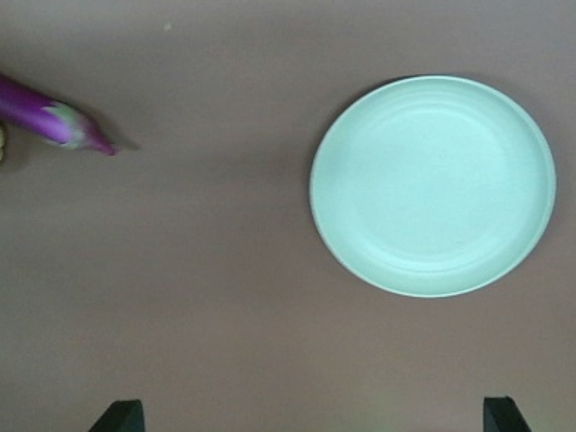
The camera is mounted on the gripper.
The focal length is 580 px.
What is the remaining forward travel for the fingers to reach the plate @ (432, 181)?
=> 0.390m.
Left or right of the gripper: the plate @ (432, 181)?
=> Right.
